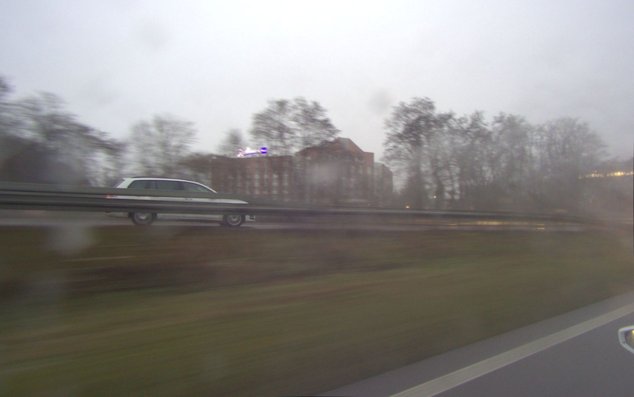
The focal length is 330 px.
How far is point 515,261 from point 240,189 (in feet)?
24.8

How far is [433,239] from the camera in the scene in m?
10.4

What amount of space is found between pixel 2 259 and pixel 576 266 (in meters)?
11.8

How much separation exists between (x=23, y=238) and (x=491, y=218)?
1427cm

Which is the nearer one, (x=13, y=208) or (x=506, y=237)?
(x=13, y=208)

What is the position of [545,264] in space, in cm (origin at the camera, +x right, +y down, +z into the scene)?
(567, 153, 812)

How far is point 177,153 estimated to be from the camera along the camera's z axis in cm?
3997

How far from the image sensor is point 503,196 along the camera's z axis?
1335 centimetres

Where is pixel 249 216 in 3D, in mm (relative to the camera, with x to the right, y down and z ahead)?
(-1820, 380, 8499)

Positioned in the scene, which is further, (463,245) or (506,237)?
(506,237)

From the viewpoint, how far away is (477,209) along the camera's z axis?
12731 millimetres

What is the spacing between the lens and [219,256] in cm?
694

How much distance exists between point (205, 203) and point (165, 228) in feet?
3.68

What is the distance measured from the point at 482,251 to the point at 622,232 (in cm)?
1174

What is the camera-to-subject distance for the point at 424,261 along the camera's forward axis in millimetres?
8712

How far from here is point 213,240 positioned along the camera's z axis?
24.1ft

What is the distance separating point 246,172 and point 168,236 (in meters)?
31.0

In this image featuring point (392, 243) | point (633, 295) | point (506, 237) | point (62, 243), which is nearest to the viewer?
point (633, 295)

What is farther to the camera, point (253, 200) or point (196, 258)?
point (253, 200)

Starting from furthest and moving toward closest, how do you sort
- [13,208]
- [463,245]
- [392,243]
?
[463,245], [392,243], [13,208]

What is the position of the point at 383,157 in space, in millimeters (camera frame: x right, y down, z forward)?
(12461, -8058, 62738)

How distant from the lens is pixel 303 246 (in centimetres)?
811

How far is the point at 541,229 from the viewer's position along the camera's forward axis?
46.1 ft
